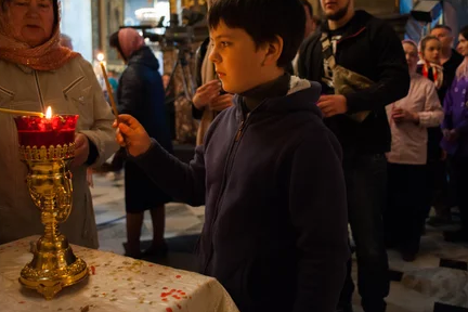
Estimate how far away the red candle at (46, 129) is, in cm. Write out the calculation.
Edge pixels: (16, 129), (76, 126)
Real size ≈ 12.5 cm
Size in the image = √((76 - 16)² + (129 - 126)²) = 60 px
Focal length ≈ 460 px
Depth = focal length · real size / size in the image = 460 · 12.5 / 60 = 95.8 cm
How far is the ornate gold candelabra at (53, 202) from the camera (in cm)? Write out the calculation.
Edge pixels: (48, 116), (52, 297)
Real size ≈ 38.0 cm
Size in the image = √((52 - 48)² + (297 - 116)²) = 181 px
Depth = focal length · real size / size in the image = 460 · 38.0 / 181 = 96.6 cm
